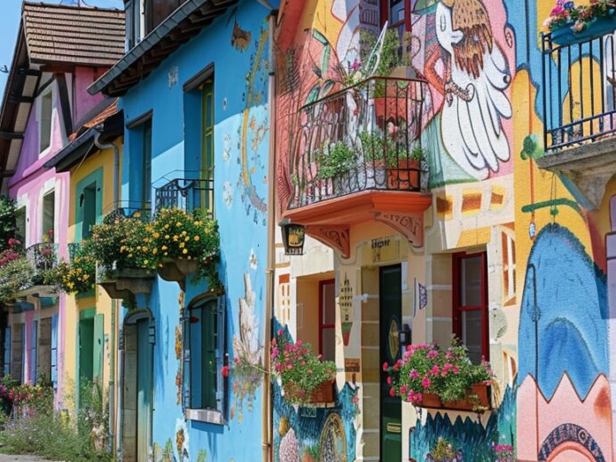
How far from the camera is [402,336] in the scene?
10.4m

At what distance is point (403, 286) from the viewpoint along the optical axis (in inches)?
411

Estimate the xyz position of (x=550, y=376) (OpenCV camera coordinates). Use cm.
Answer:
(172, 103, 838)

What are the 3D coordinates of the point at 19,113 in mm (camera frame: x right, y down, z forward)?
(-6577, -2688, 26228)

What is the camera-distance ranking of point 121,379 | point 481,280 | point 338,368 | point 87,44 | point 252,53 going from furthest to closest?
point 87,44, point 121,379, point 252,53, point 338,368, point 481,280

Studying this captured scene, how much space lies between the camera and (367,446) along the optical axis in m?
11.0

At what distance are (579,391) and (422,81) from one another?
341cm

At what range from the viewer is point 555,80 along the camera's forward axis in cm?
848

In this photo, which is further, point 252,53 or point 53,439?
point 53,439

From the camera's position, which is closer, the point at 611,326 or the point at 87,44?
the point at 611,326

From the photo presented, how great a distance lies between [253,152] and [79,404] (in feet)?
28.1

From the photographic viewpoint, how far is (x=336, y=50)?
39.2 ft

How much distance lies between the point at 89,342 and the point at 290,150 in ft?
32.8

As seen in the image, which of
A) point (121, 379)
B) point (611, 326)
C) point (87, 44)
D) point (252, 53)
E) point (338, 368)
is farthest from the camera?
point (87, 44)

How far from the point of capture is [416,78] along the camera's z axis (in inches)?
412

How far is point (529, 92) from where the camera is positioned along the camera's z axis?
8.76 m

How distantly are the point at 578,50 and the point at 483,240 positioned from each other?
1826 millimetres

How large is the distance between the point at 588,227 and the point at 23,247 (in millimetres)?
19741

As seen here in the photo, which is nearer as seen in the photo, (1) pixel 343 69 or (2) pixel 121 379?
(1) pixel 343 69

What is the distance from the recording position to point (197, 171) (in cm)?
1604

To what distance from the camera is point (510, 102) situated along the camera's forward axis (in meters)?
9.00

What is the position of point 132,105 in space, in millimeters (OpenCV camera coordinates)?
(-2832, -2033, 18702)

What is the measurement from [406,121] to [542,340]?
2801 millimetres
